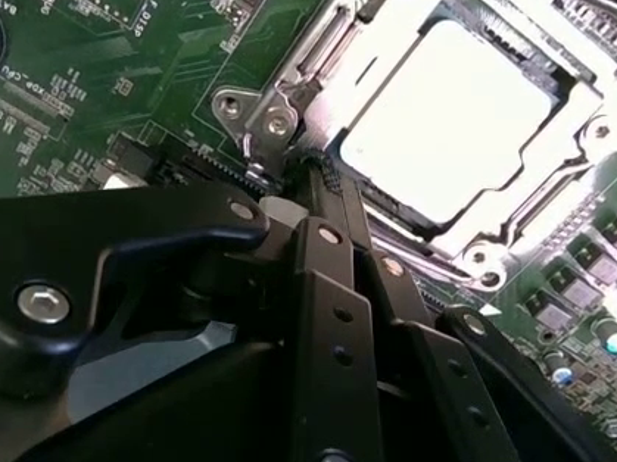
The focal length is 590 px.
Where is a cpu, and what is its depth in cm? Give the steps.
Location: (445, 121)
Edges: (394, 197), (506, 58)
Span in pixels = √((506 − 394)² + (197 − 58)²) = 179 px
Real span ≈ 4.4 cm
Distance = focal length × real span / span in pixels = 590 × 4.4 / 179 = 14.5 cm
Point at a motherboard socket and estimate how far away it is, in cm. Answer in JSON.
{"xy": [298, 77], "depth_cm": 14.5}
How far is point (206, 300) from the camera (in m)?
0.11
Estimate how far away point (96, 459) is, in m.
0.06
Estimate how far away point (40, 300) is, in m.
0.07
